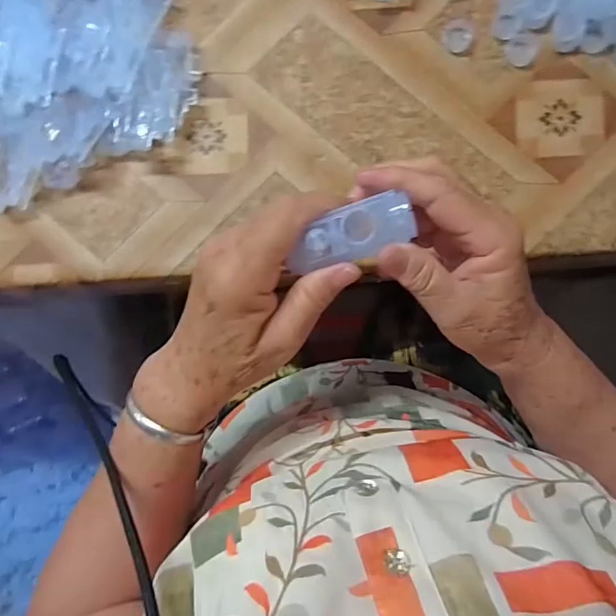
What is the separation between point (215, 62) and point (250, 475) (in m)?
0.308

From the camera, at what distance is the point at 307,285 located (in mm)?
239

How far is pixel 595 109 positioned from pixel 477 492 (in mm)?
296

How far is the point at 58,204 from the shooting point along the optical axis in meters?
0.345

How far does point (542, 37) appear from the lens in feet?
1.102

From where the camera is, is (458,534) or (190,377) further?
(190,377)

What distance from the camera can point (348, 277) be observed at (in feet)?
0.773

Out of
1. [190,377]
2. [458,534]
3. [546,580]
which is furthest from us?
[190,377]

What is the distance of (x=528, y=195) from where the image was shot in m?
0.336

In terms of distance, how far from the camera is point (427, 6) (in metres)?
0.341

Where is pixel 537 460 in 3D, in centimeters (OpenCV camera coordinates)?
(12.8, 8.6, 25.0)

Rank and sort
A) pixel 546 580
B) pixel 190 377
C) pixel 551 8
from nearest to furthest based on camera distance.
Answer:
pixel 546 580
pixel 190 377
pixel 551 8

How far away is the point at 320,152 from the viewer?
339 mm

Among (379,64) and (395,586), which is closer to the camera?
(395,586)

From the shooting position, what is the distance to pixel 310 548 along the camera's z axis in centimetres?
21.4

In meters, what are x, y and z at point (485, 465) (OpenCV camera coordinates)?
(0.098, 0.087, 0.246)

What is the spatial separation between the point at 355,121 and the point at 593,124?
179mm

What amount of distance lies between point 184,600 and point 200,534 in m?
0.033

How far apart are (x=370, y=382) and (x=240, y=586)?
223 millimetres

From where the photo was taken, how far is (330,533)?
220mm

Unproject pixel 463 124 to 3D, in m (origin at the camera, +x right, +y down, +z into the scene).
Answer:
(0.119, -0.140, 0.340)

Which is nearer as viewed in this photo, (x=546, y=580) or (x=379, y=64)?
(x=546, y=580)
